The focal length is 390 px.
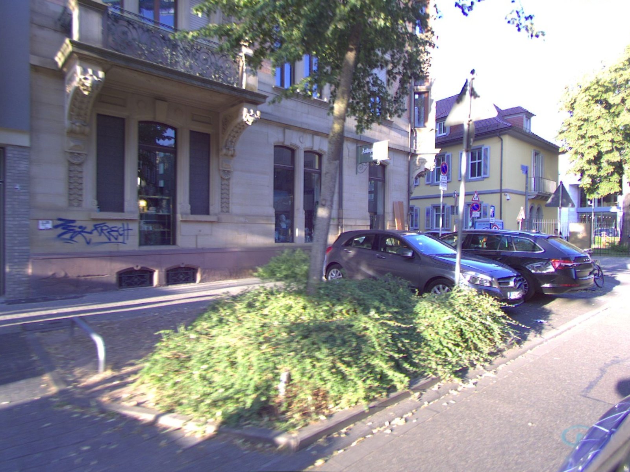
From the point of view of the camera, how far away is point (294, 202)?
19725 mm

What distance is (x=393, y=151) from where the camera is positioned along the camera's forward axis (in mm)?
15269

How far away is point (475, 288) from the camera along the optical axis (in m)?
5.55

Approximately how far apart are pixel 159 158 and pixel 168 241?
5661mm

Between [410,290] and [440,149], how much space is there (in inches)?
1052

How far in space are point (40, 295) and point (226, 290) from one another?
12.0ft

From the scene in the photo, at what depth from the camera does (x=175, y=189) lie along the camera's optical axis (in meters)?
9.48

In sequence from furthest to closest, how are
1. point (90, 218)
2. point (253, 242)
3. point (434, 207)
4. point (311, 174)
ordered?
point (434, 207) → point (311, 174) → point (253, 242) → point (90, 218)

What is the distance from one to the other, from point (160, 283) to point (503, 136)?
24.9m

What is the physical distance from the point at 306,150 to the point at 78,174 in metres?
6.74

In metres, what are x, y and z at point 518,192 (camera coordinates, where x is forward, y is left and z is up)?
(27.34, -13.70, 2.81)

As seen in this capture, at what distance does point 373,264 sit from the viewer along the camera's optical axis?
8.24 metres

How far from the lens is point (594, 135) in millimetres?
24553

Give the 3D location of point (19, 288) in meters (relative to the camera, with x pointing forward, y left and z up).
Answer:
(7.18, 5.68, -0.96)

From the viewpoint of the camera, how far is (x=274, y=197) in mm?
13163

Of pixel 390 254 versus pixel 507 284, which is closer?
pixel 507 284

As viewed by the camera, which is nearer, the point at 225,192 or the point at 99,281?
the point at 99,281

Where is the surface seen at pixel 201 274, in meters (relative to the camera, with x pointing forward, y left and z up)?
(9.80, 2.88, -0.95)

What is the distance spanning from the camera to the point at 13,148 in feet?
23.2

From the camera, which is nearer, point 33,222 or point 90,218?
point 33,222

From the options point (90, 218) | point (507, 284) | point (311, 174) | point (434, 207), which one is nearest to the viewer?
point (507, 284)

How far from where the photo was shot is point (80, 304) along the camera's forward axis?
6.85m

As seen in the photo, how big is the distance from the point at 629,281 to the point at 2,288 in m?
16.5
